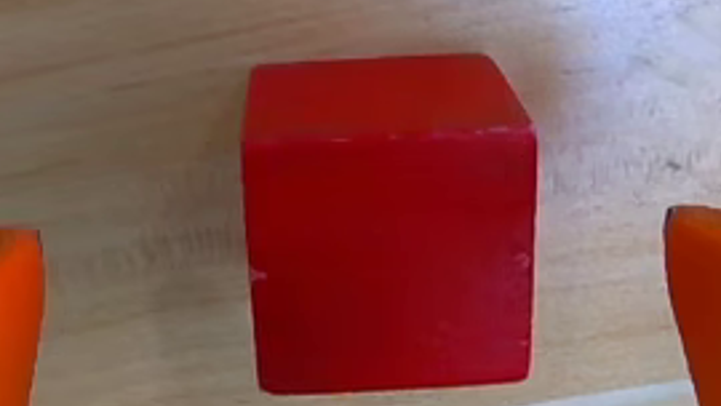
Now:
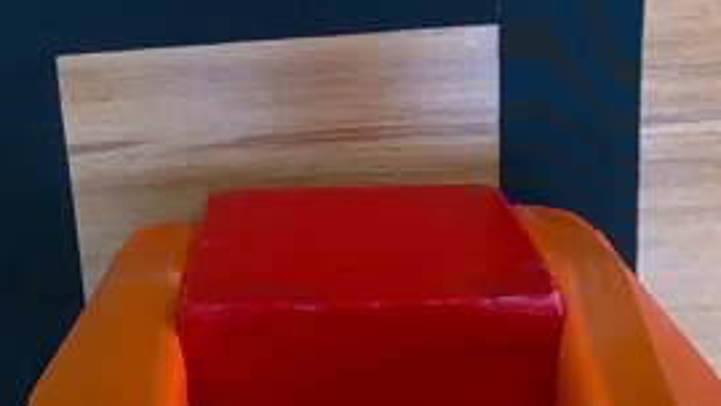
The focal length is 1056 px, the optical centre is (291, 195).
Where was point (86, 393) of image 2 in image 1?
on the gripper
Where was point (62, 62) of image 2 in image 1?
out of view
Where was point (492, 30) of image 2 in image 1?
out of view
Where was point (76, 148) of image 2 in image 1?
out of view
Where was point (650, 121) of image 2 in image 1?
out of view
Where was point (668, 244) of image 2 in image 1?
out of view
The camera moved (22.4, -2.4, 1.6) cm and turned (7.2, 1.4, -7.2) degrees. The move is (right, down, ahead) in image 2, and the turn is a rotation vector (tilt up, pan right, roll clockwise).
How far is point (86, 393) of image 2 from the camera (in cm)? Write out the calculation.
In image 1: it moves with the camera, so can't triangulate
Depth ≈ 10.3 cm
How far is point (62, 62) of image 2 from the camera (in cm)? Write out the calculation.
In image 1: out of view, so can't triangulate
Depth ≈ 14.9 cm
